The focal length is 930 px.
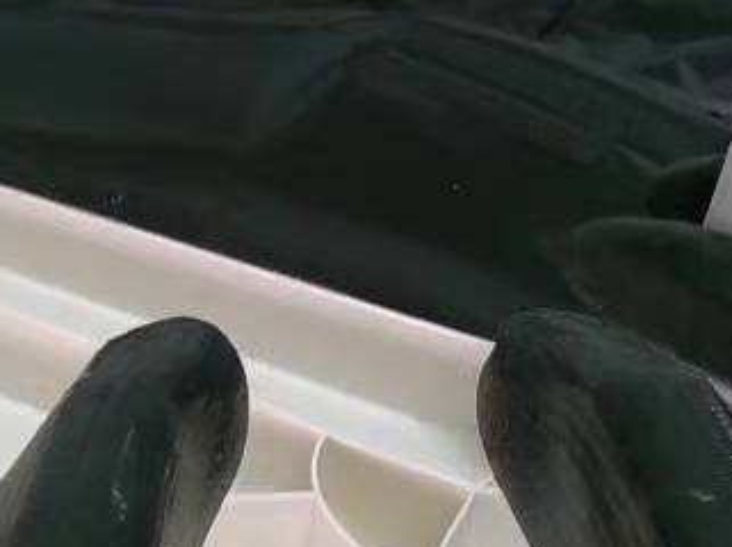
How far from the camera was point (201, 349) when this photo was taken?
9.0 centimetres

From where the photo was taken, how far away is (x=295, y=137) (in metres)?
0.420

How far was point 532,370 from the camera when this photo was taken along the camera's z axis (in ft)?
0.282

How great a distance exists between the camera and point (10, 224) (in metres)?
0.273

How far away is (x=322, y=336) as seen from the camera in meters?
0.233

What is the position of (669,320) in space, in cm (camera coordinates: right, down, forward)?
(6.1, 1.0, 19.5)

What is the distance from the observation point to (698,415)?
0.232 feet

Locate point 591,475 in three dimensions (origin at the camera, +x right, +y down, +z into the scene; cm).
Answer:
(1.7, 1.6, 7.3)

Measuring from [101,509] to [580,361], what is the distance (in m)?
0.041

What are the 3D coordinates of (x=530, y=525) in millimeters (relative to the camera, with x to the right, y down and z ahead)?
(16, 24, 91)

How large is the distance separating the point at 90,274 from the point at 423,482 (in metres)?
0.125

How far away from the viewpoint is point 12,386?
0.232 m

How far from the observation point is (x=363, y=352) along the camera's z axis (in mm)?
228

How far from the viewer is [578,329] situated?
3.44 inches

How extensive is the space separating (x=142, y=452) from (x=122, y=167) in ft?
1.028
